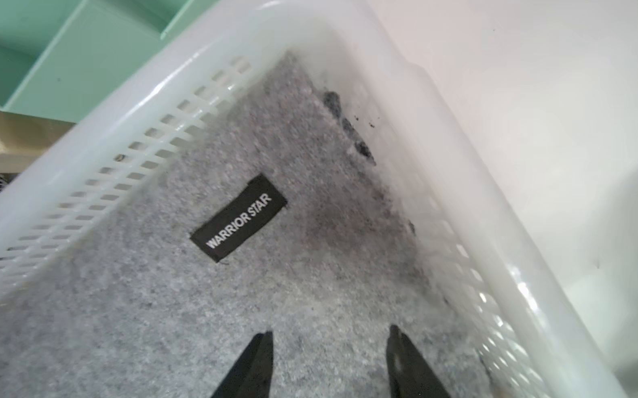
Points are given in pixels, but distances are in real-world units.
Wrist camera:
[INFO] est. distance the spot at pixel [536, 290] to the spot at pixel [183, 190]: 14.5 centimeters
[INFO] lens-to-spot at pixel [142, 124] distance: 12.4 centimeters
[INFO] the spot at pixel [536, 290] vs the spot at pixel [267, 206] nearer: The spot at pixel [536, 290]
[INFO] closer one (the spot at pixel [441, 216], the spot at pixel [136, 327]): The spot at pixel [441, 216]
[INFO] the spot at pixel [183, 256] observed depth: 14.1 centimeters
[INFO] depth of the spot at pixel [183, 190]: 13.2 centimeters
